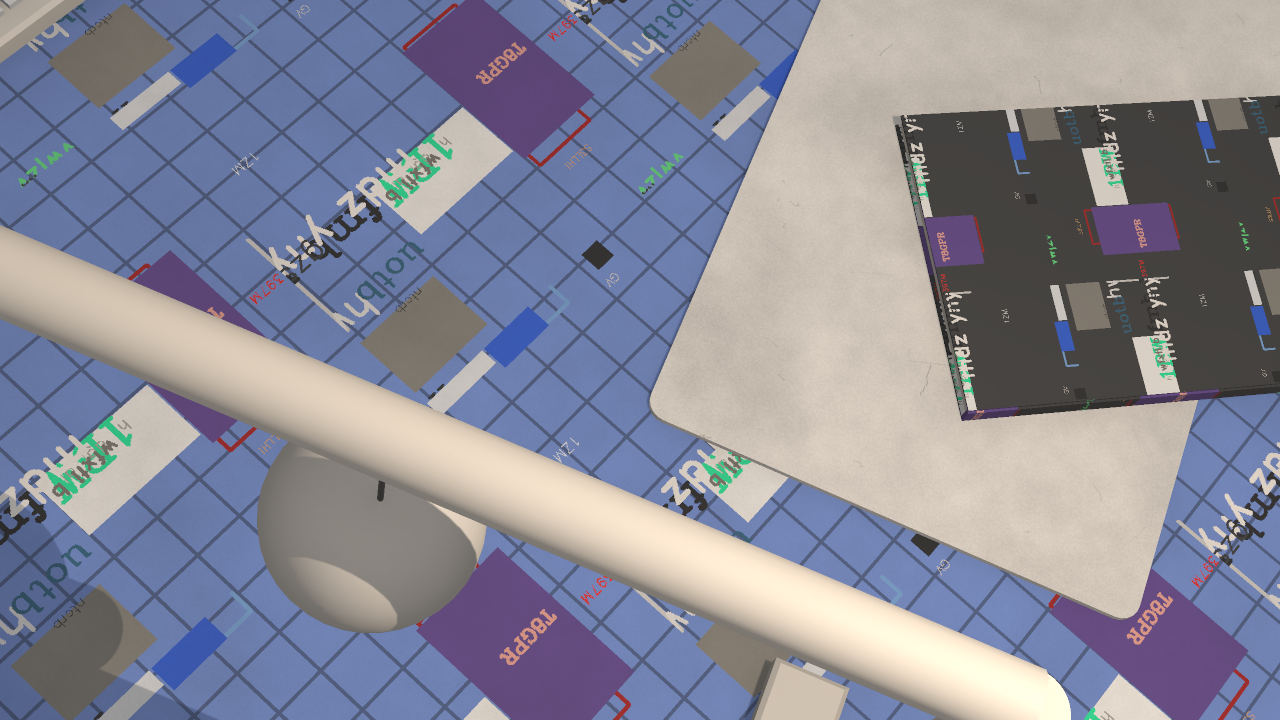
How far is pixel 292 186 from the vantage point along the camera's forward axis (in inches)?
29.14

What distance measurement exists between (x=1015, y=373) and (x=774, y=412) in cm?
10.3

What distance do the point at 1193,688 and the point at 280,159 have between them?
1.394 ft

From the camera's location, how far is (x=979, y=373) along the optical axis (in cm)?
74.4

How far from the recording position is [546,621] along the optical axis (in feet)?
2.257

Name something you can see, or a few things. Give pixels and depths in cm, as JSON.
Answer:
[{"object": "bulb", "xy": [360, 545], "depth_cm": 42.7}]

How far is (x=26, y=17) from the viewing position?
734 millimetres

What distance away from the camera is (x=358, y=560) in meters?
0.428

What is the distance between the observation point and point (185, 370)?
381 mm

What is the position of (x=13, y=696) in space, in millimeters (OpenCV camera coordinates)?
(-223, 120, 646)

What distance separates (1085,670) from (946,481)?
92 millimetres

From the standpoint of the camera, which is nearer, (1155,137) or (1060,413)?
(1060,413)

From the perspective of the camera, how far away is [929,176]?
0.777 m

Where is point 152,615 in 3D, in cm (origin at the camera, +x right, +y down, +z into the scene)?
(-17.9, 9.4, 66.5)

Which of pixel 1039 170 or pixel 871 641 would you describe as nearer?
pixel 871 641

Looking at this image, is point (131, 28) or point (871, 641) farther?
point (131, 28)

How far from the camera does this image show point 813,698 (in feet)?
2.233

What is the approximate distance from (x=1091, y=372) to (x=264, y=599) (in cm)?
34.7
